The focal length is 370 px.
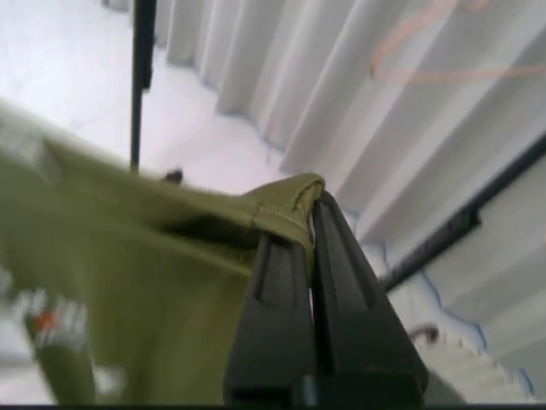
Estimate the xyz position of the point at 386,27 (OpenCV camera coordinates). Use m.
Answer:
(0.334, -0.521, 1.081)

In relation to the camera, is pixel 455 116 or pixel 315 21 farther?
pixel 315 21

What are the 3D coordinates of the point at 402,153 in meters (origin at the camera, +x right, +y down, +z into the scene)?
(0.431, -0.173, 1.231)

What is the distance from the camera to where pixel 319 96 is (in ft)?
4.217

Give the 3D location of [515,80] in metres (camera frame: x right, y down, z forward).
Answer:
(0.602, -0.309, 0.908)

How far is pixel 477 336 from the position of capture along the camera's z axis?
4.323 feet

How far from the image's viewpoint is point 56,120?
134.7 cm

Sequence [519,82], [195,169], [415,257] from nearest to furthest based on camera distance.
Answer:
[415,257] < [519,82] < [195,169]

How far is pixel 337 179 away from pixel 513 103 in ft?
2.107

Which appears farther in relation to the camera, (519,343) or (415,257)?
(519,343)

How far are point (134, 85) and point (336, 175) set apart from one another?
825 mm

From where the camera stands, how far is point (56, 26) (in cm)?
166.8

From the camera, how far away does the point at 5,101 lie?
1.325 m

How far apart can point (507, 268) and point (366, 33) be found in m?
0.831

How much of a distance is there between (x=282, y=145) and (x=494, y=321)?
1028 millimetres

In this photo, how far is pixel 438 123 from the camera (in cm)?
109.6

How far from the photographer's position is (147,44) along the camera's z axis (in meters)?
0.815

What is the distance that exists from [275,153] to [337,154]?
0.296 meters

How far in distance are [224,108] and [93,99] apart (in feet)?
1.745

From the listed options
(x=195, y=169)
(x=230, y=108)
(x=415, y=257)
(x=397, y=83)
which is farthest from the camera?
(x=230, y=108)

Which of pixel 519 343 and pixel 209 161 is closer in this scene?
pixel 519 343

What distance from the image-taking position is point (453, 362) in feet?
2.583

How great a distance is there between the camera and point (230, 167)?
146.3 centimetres
